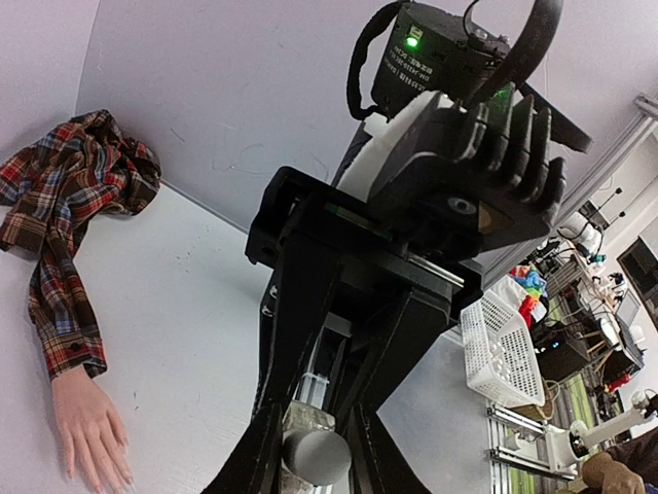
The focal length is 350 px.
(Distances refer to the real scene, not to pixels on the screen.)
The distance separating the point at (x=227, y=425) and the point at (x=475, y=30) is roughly 0.543 meters.
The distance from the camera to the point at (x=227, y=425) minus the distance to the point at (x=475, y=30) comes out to 0.317 meters.
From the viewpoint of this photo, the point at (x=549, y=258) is 3.015 meters away.
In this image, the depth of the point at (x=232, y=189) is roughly 0.739 meters.
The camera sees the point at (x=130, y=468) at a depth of 0.345 meters.
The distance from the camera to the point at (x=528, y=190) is 0.059 meters.
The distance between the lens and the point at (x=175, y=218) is 0.677 meters.
